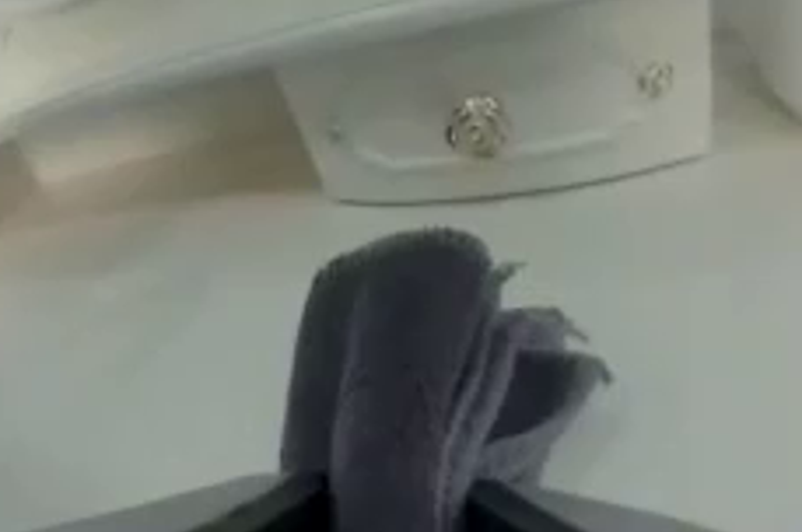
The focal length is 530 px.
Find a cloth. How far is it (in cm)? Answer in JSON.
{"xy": [422, 386], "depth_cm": 10.3}
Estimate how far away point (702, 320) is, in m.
0.143
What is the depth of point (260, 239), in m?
0.255
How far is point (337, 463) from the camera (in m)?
0.097
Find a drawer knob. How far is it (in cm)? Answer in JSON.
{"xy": [478, 131], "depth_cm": 19.2}
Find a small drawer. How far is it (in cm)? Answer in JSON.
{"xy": [572, 96], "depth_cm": 18.5}
